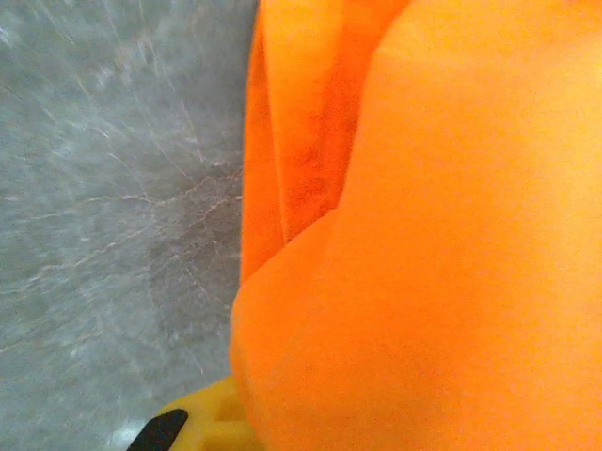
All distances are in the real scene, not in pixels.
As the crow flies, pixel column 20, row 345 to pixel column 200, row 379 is 2.7 inches.
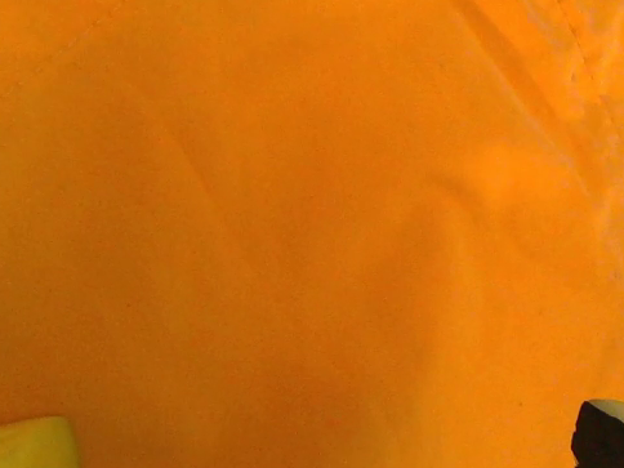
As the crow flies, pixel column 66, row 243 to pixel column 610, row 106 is 8.8 inches.
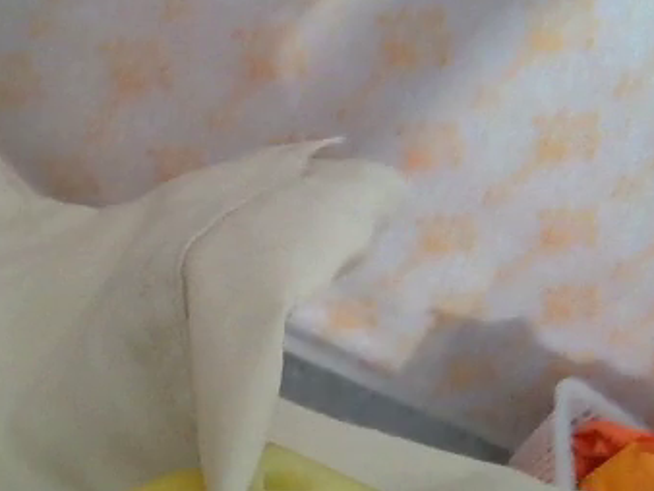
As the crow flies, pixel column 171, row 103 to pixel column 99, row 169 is 3.5 inches.
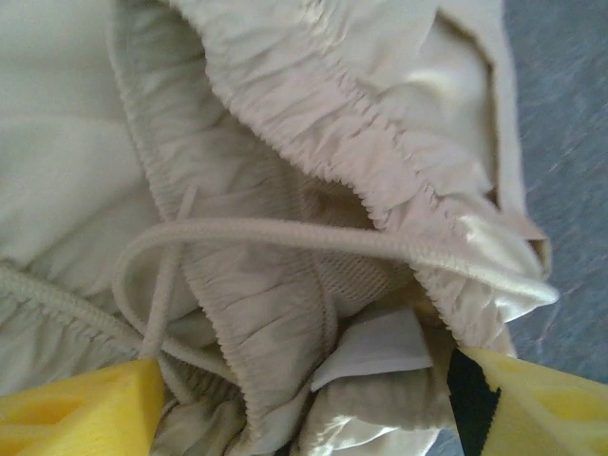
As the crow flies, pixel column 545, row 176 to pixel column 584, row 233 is 2.3 inches.
